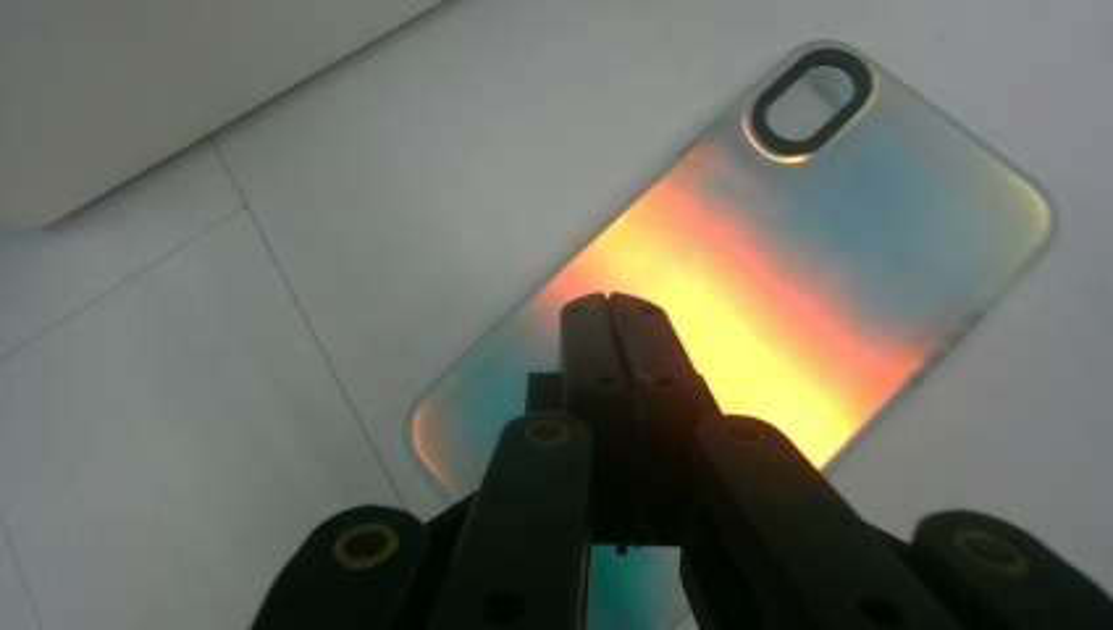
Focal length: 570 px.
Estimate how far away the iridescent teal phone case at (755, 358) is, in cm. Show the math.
Actual size ~ 7.6 cm
Edge pixels: (622, 215), (840, 449)
Size in the image = sqrt((840 - 622)**2 + (449 - 215)**2) = 320 px
Depth = focal length * actual size / size in the image = 570 * 7.6 / 320 = 13.5 cm
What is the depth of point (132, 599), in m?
0.137
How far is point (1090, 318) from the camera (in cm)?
13.1
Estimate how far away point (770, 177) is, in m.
0.144
